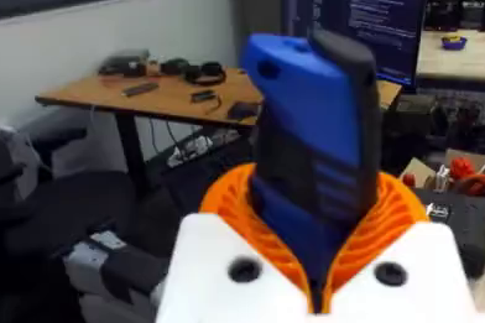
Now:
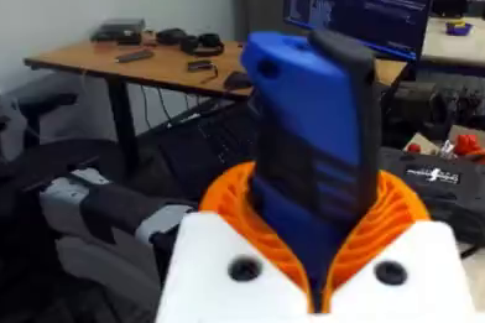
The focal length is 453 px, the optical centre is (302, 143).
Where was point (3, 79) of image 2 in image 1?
[15, 116]
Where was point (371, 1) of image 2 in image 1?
[364, 30]
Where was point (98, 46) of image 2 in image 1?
[105, 79]
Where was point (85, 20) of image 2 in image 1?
[90, 54]
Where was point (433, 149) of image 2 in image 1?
[429, 175]
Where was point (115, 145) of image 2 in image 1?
[125, 174]
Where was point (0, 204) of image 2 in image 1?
[19, 242]
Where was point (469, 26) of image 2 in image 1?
[464, 40]
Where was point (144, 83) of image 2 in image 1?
[151, 116]
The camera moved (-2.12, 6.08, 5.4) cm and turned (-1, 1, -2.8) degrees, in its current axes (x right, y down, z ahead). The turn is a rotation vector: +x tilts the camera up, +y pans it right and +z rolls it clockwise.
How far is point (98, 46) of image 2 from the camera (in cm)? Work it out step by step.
Same point in image 1: (105, 79)
Lens distortion: small
With the camera's turn undone = (105, 79) rotated by (1, -1, 2.8) degrees = (99, 61)
Shift in y = 61 - 46 = 15 px
Pixels from centre = 61 - 143 = -82 px
Depth = (focal length * move down - pixels from centre * move ahead) / shift = (453 * 6.08 - (-82) * 5.4) / 15 = (2754.24 - (-442.8)) / 15 = 3197.04 / 15 = 213.1 cm
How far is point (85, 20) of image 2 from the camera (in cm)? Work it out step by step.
Same point in image 1: (90, 54)
Lens distortion: small
With the camera's turn undone = (90, 54) rotated by (1, -1, 2.8) degrees = (84, 34)
Shift in y = 34 - 20 = 14 px
Pixels from centre = 34 - 143 = -109 px
Depth = (focal length * move down - pixels from centre * move ahead) / shift = (453 * 6.08 - (-109) * 5.4) / 14 = (2754.24 - (-588.6)) / 14 = 3342.84 / 14 = 238.8 cm
